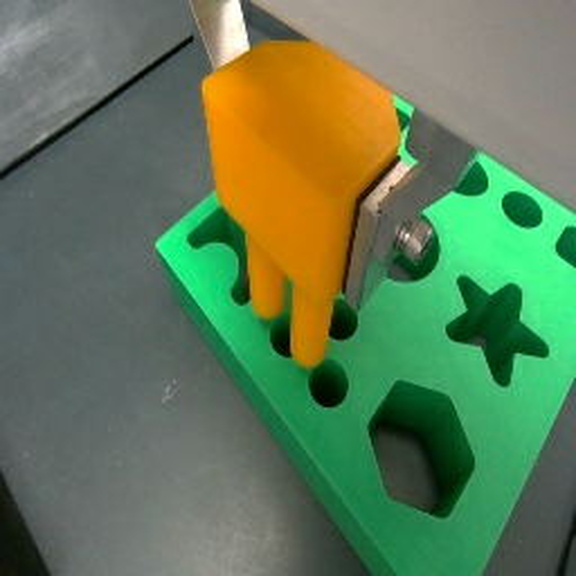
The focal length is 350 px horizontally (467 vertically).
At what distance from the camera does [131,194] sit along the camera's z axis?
334 mm

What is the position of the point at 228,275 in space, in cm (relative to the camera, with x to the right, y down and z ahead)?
(-3.4, -0.6, 22.8)

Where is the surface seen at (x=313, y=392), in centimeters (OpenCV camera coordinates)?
(2.0, 5.0, 22.2)

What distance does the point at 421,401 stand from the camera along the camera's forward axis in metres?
0.20

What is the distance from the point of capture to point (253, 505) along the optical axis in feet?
0.71

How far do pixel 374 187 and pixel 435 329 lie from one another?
11.4 centimetres

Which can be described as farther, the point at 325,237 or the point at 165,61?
the point at 165,61

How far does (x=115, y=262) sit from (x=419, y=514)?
0.27 metres

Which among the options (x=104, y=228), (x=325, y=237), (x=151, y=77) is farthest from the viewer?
(x=151, y=77)

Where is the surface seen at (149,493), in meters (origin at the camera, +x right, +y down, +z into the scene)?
(-0.083, 0.097, 0.220)

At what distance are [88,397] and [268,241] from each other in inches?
7.08

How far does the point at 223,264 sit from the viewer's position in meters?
0.23

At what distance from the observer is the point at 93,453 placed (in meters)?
0.23

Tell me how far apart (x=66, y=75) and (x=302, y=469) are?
1.280ft

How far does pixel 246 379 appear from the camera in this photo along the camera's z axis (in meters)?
0.21

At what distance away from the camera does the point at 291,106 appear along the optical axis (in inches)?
5.05

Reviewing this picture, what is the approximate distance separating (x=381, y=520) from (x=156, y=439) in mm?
148

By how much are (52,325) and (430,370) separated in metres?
0.28

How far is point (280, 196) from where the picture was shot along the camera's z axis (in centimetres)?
12.9

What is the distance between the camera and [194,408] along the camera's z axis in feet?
0.80

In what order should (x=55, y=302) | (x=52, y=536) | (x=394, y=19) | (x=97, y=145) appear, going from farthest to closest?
(x=97, y=145) → (x=55, y=302) → (x=52, y=536) → (x=394, y=19)

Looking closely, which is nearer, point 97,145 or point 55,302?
point 55,302

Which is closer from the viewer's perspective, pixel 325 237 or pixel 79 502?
pixel 325 237
